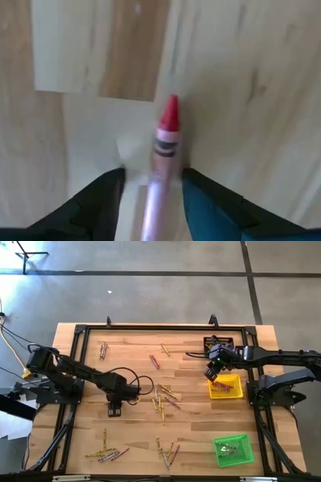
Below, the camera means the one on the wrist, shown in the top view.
[request] Depth of the pink-red crayon at x=156, y=181 from the viewer? Report lengths in inches.
[reply] 4.0 inches
